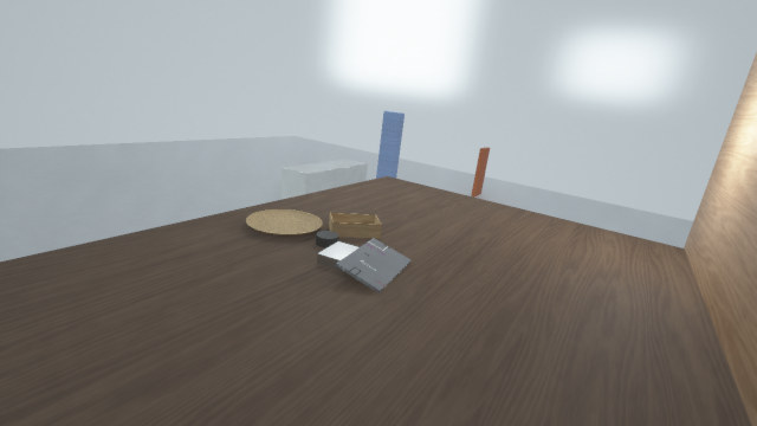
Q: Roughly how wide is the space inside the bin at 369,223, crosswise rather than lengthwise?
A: About 65 millimetres
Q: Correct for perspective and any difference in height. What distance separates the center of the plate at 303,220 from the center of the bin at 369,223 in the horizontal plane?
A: About 158 millimetres
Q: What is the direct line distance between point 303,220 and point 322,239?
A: About 155 millimetres
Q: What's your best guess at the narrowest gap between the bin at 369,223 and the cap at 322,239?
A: About 19 millimetres
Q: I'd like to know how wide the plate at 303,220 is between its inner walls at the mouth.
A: About 163 millimetres
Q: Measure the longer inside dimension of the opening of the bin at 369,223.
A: About 107 millimetres
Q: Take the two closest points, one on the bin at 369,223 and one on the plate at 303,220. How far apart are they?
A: About 17 millimetres
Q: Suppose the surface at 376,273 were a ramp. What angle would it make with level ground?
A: About 16 deg
